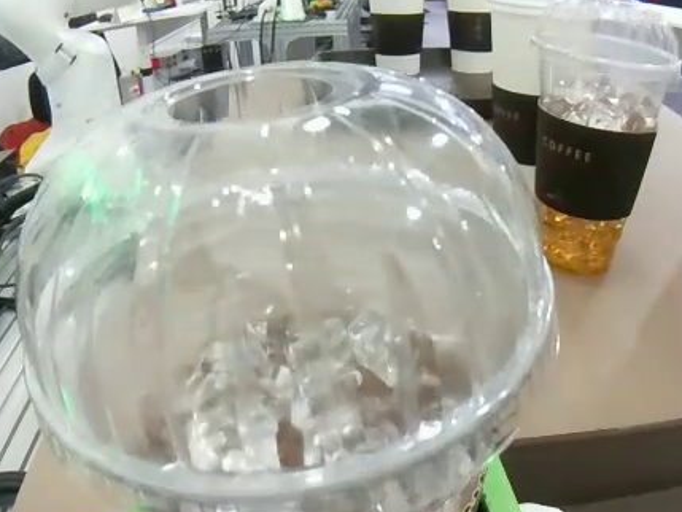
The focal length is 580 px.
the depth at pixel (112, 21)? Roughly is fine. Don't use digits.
Two hundred seventeen centimetres.
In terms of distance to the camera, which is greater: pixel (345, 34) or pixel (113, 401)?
Pixel (345, 34).
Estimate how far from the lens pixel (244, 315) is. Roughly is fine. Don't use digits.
Eight centimetres.
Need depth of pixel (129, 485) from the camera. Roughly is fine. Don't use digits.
Seven centimetres.
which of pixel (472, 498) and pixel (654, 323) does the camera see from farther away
Pixel (654, 323).
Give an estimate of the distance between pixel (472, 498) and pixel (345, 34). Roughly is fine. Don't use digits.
Two hundred thirty-three centimetres.
